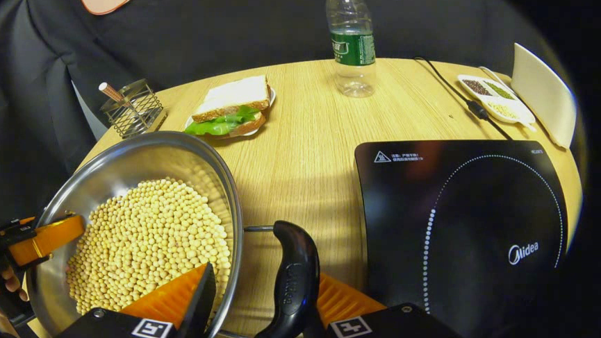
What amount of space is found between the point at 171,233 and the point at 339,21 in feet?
1.159

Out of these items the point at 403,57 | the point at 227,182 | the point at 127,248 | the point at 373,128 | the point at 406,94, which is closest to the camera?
the point at 227,182

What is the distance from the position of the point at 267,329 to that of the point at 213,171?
0.129 meters

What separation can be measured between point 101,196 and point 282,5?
570mm

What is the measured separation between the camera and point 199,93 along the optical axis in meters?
0.441

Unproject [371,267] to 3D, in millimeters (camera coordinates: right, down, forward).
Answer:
(45, 64, 115)

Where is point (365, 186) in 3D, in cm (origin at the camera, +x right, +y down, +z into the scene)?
(4.7, 1.4, 15.5)

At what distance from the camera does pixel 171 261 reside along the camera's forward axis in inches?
6.15

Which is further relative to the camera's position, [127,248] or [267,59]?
[267,59]

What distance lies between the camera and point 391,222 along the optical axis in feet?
0.434

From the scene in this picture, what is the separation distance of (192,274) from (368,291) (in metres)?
0.108

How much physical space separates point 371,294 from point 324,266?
68 millimetres

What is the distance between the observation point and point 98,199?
0.186m

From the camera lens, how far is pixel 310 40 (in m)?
0.482

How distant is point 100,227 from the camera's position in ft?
0.563

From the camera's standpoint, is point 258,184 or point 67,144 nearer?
point 258,184

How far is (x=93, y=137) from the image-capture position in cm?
55.5

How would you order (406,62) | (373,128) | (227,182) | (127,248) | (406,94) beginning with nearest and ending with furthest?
(227,182)
(127,248)
(373,128)
(406,94)
(406,62)

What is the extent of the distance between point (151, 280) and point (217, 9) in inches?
24.66

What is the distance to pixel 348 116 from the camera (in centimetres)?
30.2

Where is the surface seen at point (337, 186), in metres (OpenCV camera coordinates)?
(0.038, 0.020, 0.224)

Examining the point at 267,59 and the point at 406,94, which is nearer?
the point at 406,94

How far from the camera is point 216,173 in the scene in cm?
15.5
